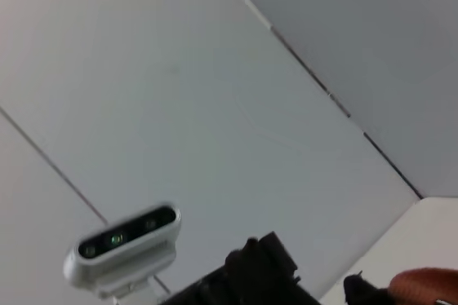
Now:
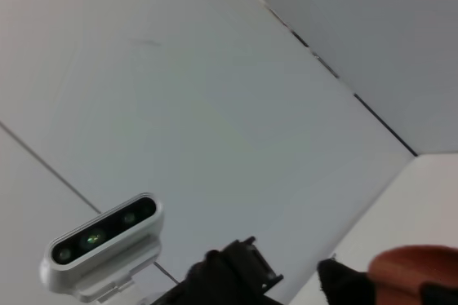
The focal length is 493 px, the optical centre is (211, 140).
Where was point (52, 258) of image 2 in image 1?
[79, 252]
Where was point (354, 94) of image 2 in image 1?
[364, 133]
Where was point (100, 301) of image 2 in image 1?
[117, 298]
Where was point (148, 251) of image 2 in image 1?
[164, 256]
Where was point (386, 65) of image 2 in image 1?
[397, 107]
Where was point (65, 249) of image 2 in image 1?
[91, 245]
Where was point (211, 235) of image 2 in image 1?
[216, 258]
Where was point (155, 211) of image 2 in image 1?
[174, 219]
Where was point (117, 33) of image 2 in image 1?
[144, 57]
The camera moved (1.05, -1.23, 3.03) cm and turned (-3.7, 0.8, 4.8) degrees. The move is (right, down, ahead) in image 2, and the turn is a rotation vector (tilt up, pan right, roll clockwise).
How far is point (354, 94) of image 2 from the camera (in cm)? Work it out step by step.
Match in image 1: (364, 133)
Lens distortion: small
Corrected for the turn = (364, 133) rotated by (3.7, -0.8, -4.8) degrees = (355, 89)
Parallax in y = 89 − 94 = -5 px, too small to triangulate
Depth ≈ 78.5 cm
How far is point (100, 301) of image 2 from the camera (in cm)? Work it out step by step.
Match in image 1: (117, 298)
Lens distortion: small
Corrected for the turn = (117, 298) rotated by (3.7, -0.8, -4.8) degrees = (124, 271)
Parallax in y = 271 − 301 = -30 px
Pixels from centre = 271 − 140 = 131 px
Depth = (focal length × move down − pixels from centre × move ahead) ÷ parallax = (493 × (-1.23) − 131 × 3.03) ÷ (-30) = (-606.39 − 396.93) ÷ (-30) = -1003.32 ÷ (-30) = 33.4 cm
